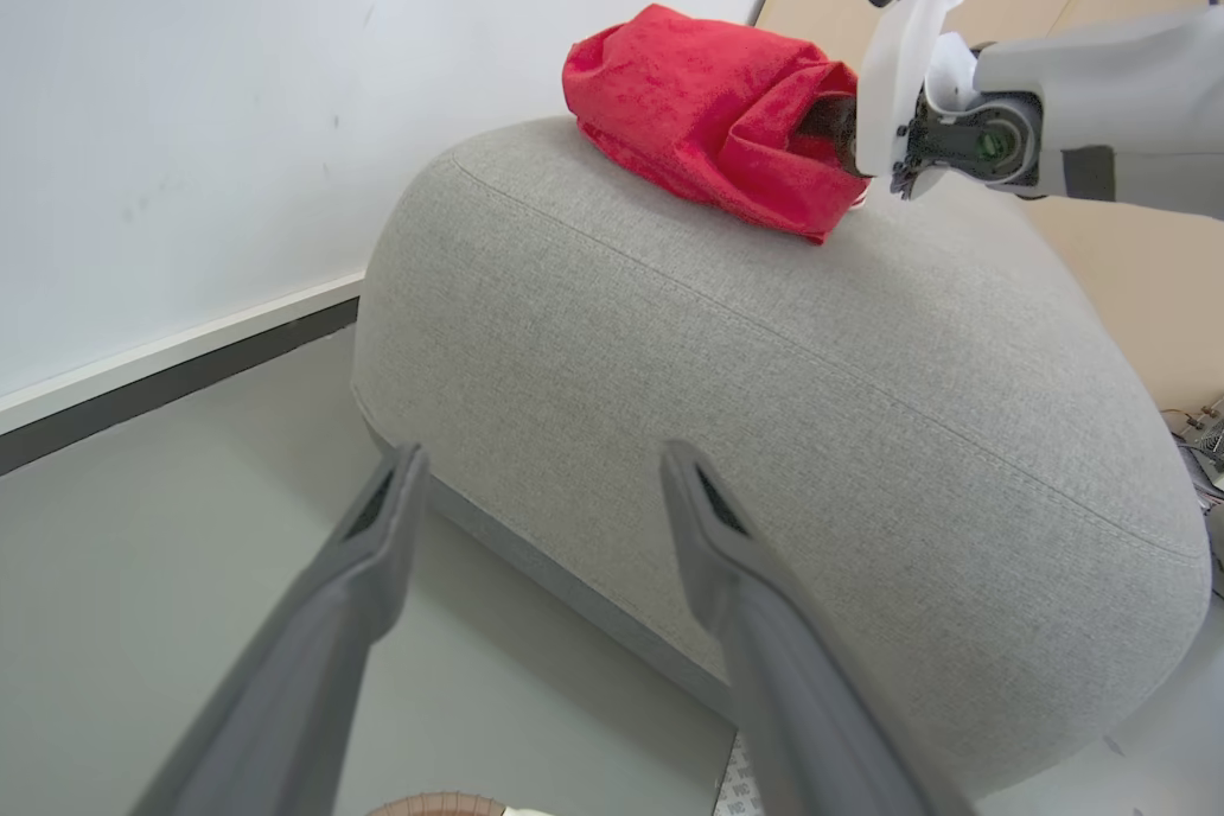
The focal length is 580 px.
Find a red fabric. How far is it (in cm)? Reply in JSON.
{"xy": [695, 90], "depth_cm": 32.8}
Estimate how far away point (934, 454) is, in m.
0.288
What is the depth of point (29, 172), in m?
0.374
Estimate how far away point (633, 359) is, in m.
0.332
